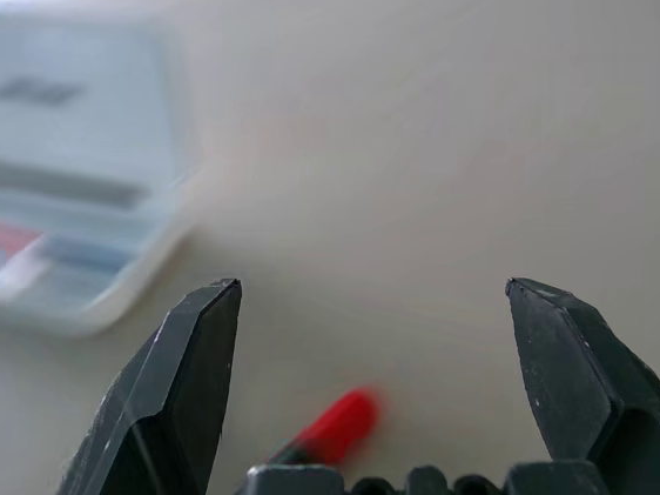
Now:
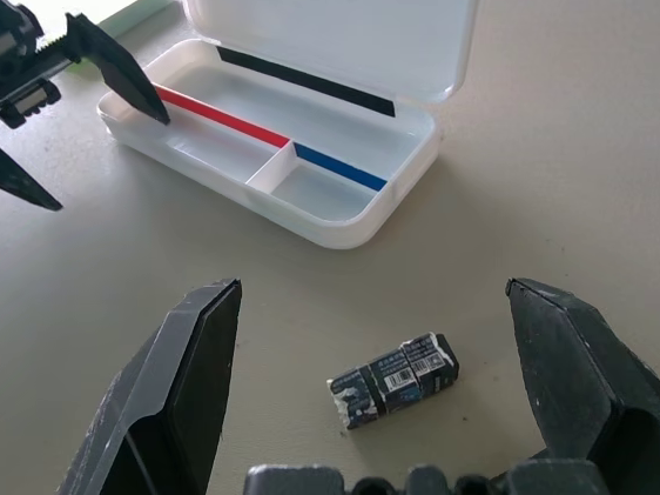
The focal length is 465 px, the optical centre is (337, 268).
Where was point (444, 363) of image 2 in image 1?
hidden
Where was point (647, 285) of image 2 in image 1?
[362, 294]
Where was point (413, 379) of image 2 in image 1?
hidden
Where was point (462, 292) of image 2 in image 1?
hidden
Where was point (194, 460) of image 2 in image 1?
on the gripper
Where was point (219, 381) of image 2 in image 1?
on the gripper
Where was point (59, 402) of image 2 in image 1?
out of view
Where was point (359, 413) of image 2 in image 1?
hidden
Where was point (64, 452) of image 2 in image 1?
out of view
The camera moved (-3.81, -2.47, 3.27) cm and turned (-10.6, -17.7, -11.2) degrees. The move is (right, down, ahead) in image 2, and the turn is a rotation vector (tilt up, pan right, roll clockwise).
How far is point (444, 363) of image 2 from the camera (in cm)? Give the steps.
Same point in image 1: hidden, so can't triangulate
Depth ~ 16.3 cm
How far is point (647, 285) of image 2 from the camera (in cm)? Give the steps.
Same point in image 1: (362, 294)
Lens distortion: small
With the camera's turn undone = (362, 294) rotated by (10.6, 17.7, 11.2) degrees = (516, 226)
Parallax in x = 516 - 647 = -131 px
Pixels from centre = 516 - 337 = 179 px
Depth = (focal length * move right - pixels from centre * move ahead) / parallax = (465 * (-3.81) - 179 * 3.27) / (-131) = (-1771.65 - 585.33) / (-131) = -2356.98 / (-131) = 18.0 cm
